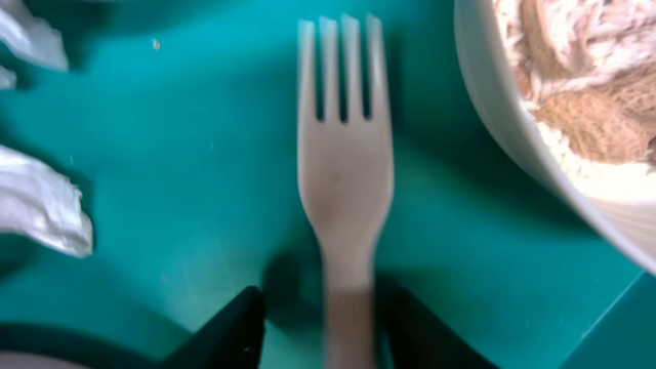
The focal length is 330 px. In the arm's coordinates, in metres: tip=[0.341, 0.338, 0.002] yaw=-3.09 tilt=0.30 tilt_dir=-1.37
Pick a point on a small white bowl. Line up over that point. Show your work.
Small white bowl: pixel (627, 216)
Where the gripper would land: (324, 299)
Gap right in the picture ~ 0.072 m
Gap up in the picture ~ 0.029 m
Picture right, in the arm's axes = (cos(yaw), sin(yaw)) = (cos(-3.09), sin(-3.09)) = (-0.999, -0.052)
Picture up, in the arm's axes = (-sin(yaw), cos(yaw)) = (0.052, -0.999)
Move = gap right * picture right + gap up * picture up = 0.072 * (-0.999, -0.052) + 0.029 * (0.052, -0.999) = (-0.070, -0.033) m
New position = tip + move = (0.341, 0.338) + (-0.070, -0.033) = (0.271, 0.305) m
Length of the move = sqrt((-0.070)**2 + (-0.033)**2) = 0.077 m
Lined up already (within 0.02 m)? 0.077 >= 0.02, so no
